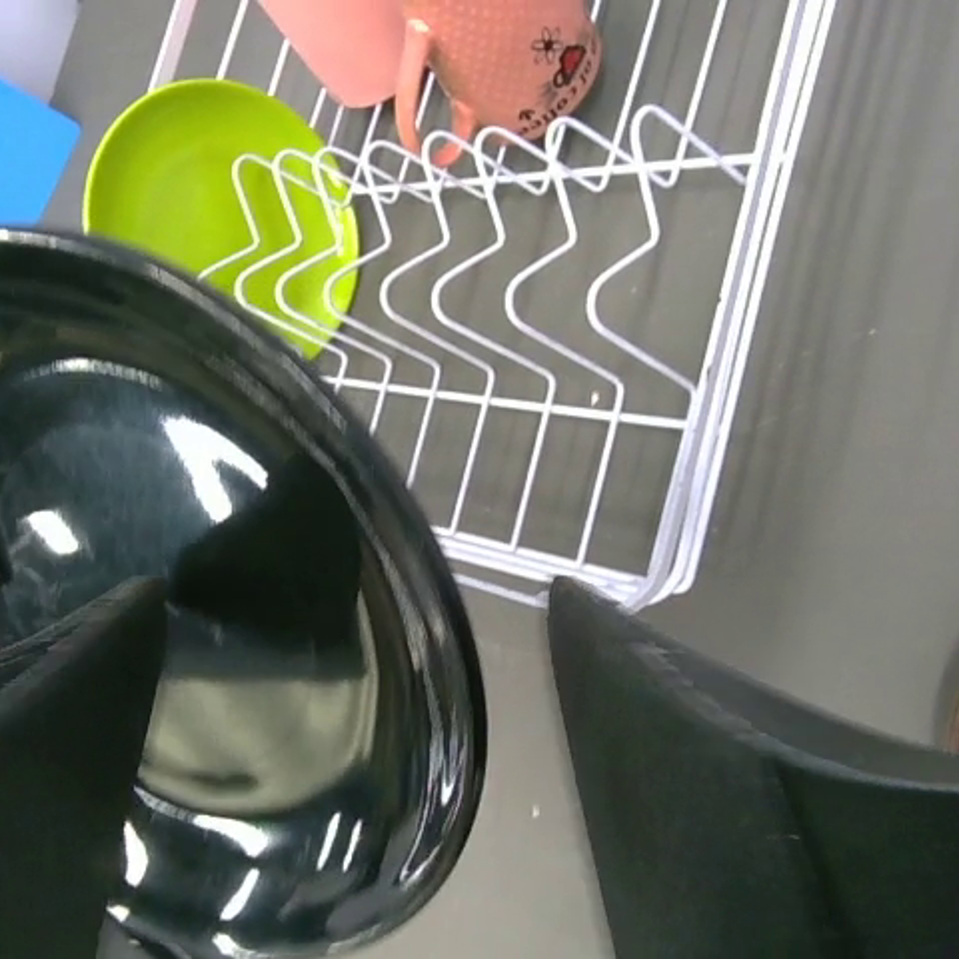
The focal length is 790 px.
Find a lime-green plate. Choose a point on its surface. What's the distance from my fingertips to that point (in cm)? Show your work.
Where the fingertips would meet: at (356, 592), depth ≈ 14.9 cm
Lime-green plate: at (226, 200), depth ≈ 39.7 cm
Ahead = object depth - fingertip depth = 39.7 - 14.9 = 24.8 cm
Right of the fingertips ≈ -7.2 cm
Down from the fingertips ≈ -16.5 cm
Straight-line distance = sqrt(ahead^2 + right^2 + down^2) = sqrt(24.8^2 + (-7.2)^2 + (-16.5)^2) = 30.6 cm
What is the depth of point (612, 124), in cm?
36.8
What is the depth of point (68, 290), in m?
0.126
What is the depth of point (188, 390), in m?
0.131
